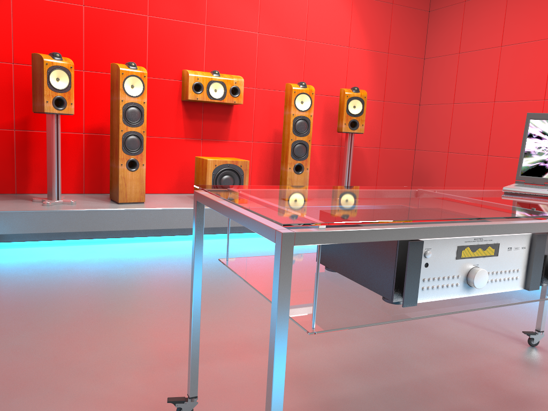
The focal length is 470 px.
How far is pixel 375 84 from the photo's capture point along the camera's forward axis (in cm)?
502

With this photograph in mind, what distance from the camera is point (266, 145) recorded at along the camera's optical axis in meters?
4.60

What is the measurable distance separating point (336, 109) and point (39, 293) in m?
3.42

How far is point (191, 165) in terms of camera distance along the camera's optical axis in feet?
14.2

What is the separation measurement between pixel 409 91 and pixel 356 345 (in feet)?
12.9

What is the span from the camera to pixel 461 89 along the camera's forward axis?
4.78 m

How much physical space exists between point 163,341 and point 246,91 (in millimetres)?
3014

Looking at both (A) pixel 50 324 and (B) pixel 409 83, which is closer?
(A) pixel 50 324

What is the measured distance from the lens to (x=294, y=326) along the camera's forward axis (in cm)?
211

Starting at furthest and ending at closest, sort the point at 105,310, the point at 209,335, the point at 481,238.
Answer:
the point at 105,310
the point at 209,335
the point at 481,238

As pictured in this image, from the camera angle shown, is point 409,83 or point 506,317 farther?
point 409,83

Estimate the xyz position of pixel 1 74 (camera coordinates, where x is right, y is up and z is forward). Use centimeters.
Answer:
(-206, 99, 358)

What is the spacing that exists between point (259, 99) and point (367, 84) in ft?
4.10

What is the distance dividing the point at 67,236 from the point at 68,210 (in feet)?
0.99

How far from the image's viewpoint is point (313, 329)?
898 millimetres

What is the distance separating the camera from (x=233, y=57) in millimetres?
4323

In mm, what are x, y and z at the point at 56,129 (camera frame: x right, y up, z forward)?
(-1540, 537, 3368)

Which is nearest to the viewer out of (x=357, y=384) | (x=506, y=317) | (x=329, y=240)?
(x=329, y=240)

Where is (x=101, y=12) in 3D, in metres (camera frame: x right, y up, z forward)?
(-1.38, 1.55, 3.80)

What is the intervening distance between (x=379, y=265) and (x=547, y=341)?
1.51m

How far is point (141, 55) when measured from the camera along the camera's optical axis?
3984 mm

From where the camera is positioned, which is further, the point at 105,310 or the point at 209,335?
the point at 105,310

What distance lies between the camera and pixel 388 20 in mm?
4964
